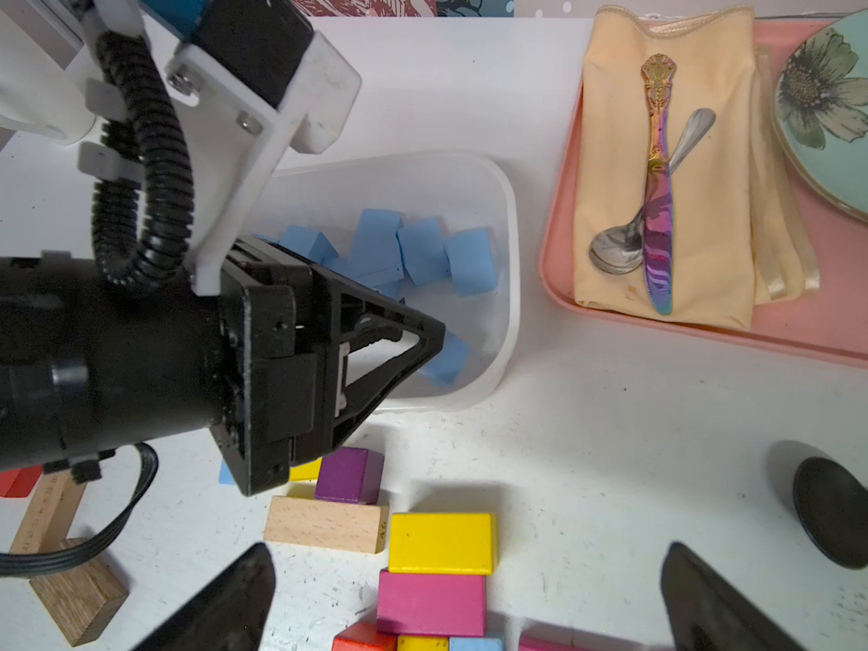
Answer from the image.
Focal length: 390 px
**The blue block at [468, 246] narrower than 60 mm?
A) No
B) Yes**
B

**To place the yellow block at [438, 543] at the blue block at [468, 246], would a person move it down or up in the picture?
A) down
B) up**
B

**Is the gripper opening of 70 mm wide enough to fit around the blue cube at [422, 236]?
A) Yes
B) No**
A

**In camera-relative terms, what left/right, up/down and forward/back movement carries the blue cube at [422, 236] to the position of the blue block at [468, 246]?
A) 33 mm to the left, 9 mm down, 8 mm back
B) 33 mm to the right, 9 mm down, 8 mm back**
B

